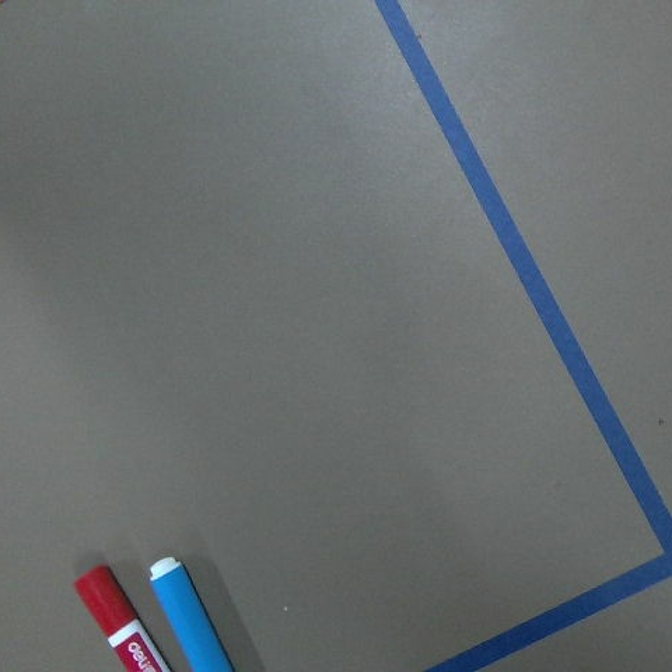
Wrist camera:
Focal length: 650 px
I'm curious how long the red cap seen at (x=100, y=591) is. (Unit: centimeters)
3.0
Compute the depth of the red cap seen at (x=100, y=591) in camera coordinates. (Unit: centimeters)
30.4
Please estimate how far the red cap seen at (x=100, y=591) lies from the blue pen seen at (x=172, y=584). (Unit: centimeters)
3.7
